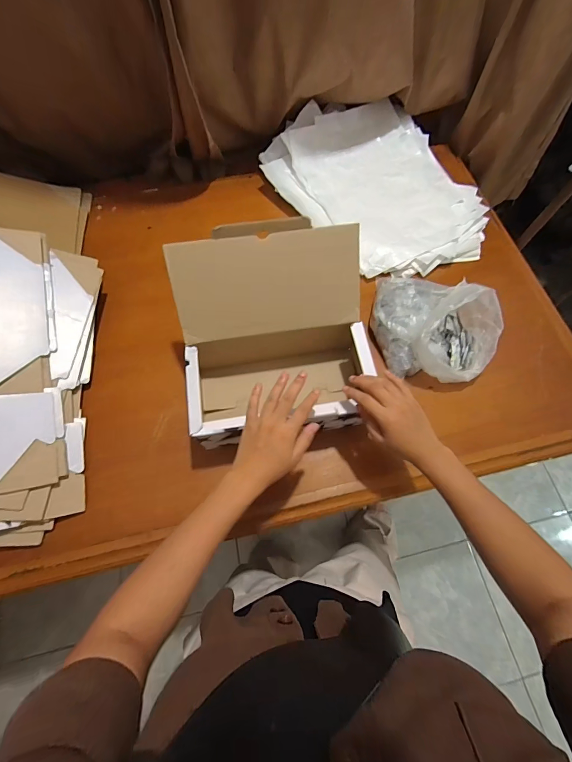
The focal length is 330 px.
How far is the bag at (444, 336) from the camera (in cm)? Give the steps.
Opposite edges: (370, 326), (503, 326)
Real size ≈ 23.0 cm
Size in the image = 503 − 370 = 133 px
Distance = focal length × real size / size in the image = 330 × 23.0 / 133 = 57.1 cm
